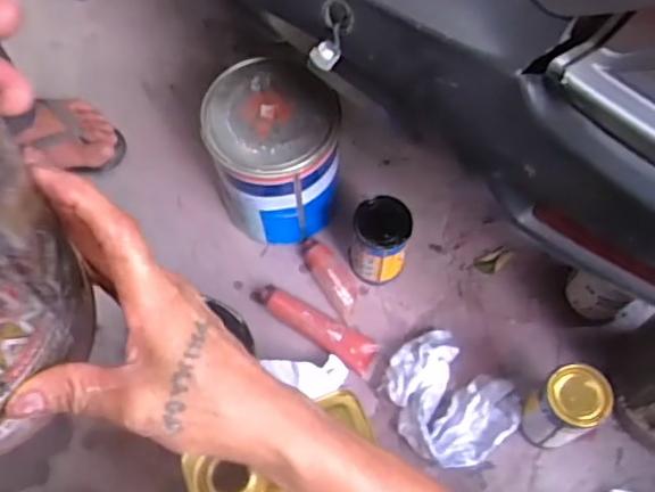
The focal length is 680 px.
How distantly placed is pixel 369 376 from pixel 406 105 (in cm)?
42.7

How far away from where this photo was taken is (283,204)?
0.835m

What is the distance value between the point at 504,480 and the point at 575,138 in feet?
1.652

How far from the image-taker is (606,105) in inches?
16.59

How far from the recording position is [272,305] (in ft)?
2.867

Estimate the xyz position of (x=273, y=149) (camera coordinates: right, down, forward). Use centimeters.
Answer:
(-6.1, -10.8, 76.7)

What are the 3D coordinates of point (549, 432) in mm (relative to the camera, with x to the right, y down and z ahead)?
(255, 213, 781)

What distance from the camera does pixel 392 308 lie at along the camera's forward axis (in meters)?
0.907

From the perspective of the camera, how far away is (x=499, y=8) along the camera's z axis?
0.448 m

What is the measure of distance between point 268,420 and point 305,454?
2.7cm

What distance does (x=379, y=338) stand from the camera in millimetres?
891

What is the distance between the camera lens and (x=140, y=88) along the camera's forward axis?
104.0cm

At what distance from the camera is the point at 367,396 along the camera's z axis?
0.854m

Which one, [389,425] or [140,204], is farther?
[140,204]

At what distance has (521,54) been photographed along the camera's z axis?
0.450 meters

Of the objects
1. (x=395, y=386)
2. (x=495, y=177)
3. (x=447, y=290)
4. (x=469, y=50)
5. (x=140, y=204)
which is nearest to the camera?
(x=469, y=50)

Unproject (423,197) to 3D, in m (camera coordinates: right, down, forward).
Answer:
(0.131, -0.066, 0.931)

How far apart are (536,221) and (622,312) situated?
1.368 ft

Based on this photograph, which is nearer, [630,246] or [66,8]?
[630,246]

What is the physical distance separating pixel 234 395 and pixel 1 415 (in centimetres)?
11.0

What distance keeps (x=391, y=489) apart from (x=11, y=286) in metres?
0.212

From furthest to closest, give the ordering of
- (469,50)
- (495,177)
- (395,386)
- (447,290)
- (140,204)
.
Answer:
(140,204) > (447,290) > (395,386) > (495,177) > (469,50)

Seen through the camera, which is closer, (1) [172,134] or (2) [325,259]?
(2) [325,259]
